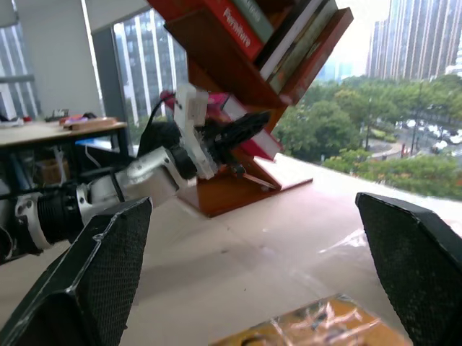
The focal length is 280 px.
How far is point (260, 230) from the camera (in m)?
0.429
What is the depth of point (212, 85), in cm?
56.7
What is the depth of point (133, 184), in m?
0.308
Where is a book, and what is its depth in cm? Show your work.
Location: (305, 73)
Edges: (310, 50), (326, 61)
Size in pixels = sqrt((326 - 310)**2 + (61 - 50)**2) = 19 px
Physical size ~ 3.2 cm
Depth = focal length * physical size / size in pixels = 280 * 3.2 / 19 = 47.2 cm
